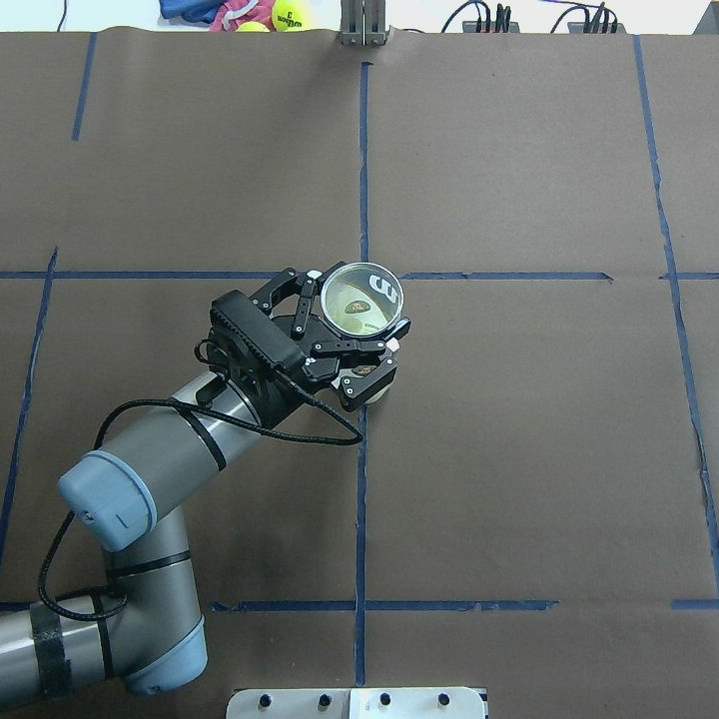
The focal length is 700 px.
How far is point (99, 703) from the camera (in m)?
0.72
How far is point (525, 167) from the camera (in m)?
0.96
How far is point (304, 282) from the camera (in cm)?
66.3
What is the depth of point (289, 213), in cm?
93.2
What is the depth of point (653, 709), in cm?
72.1
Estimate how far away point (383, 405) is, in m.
0.83
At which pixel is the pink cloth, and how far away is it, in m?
(263, 13), 1.146 m
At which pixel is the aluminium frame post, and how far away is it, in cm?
(362, 24), 99.4 cm
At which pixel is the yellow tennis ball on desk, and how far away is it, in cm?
(288, 15), 112.3 cm
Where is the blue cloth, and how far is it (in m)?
(206, 10), 1.168 m
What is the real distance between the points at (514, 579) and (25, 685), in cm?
47.9
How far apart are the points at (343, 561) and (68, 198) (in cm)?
60.0
